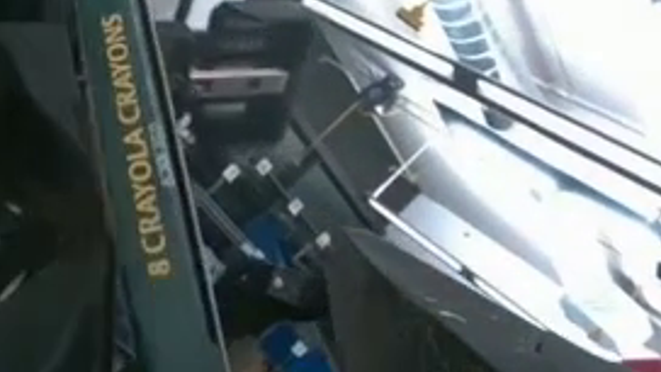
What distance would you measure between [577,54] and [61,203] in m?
3.395

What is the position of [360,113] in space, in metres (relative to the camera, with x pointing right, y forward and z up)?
(0.170, 5.186, 0.471)

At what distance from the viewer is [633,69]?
10.322 feet

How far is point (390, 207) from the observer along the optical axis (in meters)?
5.328

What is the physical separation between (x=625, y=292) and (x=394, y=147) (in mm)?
1563

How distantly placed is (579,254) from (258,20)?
4.503m

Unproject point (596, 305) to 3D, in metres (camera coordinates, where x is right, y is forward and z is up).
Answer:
(1.325, 4.485, -0.602)

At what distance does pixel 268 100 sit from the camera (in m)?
0.299

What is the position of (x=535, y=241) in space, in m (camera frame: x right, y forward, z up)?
(1.083, 4.678, -0.295)

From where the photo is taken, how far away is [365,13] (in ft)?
11.351

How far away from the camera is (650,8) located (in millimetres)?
2845

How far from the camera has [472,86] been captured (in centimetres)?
332.2

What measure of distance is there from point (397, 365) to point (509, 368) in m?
0.018

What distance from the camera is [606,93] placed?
11.180 feet

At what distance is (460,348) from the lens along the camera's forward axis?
7.7 centimetres

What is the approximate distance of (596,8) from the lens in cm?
310.3

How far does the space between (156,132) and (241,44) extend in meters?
0.174
